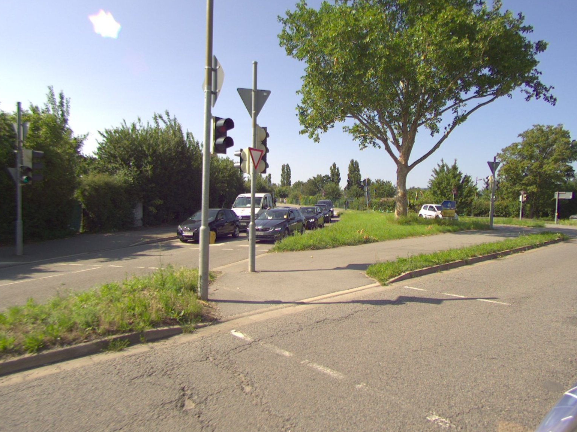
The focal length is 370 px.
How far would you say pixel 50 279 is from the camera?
845cm

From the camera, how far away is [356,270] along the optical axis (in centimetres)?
895

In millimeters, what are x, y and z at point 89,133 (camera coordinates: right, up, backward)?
(-8568, 3419, -15714)

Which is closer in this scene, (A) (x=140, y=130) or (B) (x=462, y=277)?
(B) (x=462, y=277)

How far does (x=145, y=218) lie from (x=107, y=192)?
3.41m

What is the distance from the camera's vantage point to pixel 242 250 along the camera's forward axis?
13377 mm

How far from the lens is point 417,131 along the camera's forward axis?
22903mm

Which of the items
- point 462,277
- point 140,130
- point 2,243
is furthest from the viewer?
point 140,130

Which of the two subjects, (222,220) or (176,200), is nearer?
(222,220)

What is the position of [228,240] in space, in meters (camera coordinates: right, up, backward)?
(-2.87, -1.11, -17.73)

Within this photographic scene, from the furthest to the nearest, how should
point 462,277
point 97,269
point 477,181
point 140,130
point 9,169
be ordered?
point 477,181, point 140,130, point 9,169, point 97,269, point 462,277

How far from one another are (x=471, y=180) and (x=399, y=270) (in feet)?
154

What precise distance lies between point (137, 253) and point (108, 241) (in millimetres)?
3526

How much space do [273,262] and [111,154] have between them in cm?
1480

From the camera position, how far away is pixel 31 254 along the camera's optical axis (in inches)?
485

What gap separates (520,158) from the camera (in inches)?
1886

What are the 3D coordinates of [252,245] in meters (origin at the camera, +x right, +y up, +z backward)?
(-1.45, -1.14, -14.95)

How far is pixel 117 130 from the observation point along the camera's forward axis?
21136mm

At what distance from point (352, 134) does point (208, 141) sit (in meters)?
23.9

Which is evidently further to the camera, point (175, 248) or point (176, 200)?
point (176, 200)

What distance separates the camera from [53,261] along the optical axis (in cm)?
1183

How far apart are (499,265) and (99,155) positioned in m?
21.1

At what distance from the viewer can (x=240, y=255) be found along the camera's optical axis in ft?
38.9
